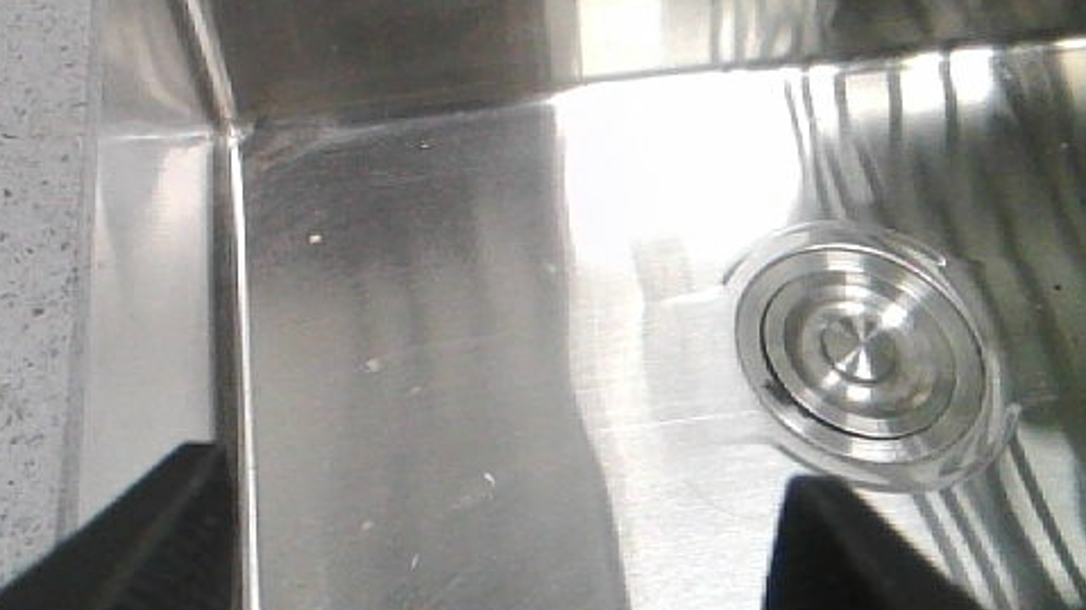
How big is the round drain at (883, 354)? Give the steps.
Real size ≈ 11.5 cm
Edges: (737, 330), (994, 373)
Apparent size = √((994 - 737)² + (373 - 330)²) = 261 px
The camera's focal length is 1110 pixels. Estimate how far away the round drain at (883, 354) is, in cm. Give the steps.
Depth = focal length × real size / apparent size = 1110 × 11.5 / 261 = 48.9 cm
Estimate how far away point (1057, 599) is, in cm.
44.8
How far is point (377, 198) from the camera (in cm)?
53.1
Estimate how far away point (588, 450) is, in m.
0.471
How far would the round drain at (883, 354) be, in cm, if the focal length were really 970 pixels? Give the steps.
Depth = focal length × real size / apparent size = 970 × 11.5 / 261 = 42.7 cm
